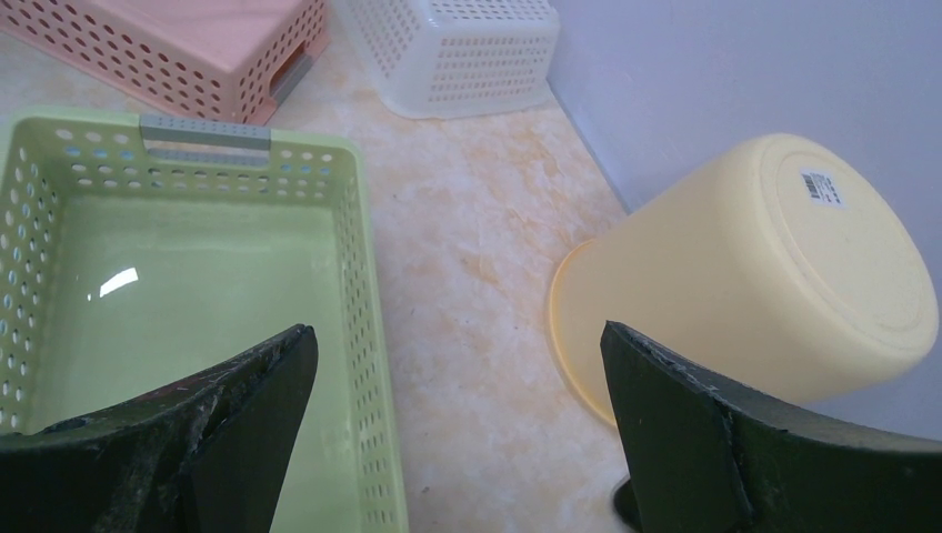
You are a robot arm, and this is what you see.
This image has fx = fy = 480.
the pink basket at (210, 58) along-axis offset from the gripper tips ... 30.3 centimetres
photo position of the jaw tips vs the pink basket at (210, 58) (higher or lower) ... Lower
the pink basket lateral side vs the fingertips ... Left
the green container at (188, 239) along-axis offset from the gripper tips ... 20.0 centimetres
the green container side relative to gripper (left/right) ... Left
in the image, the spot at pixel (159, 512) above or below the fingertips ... Below
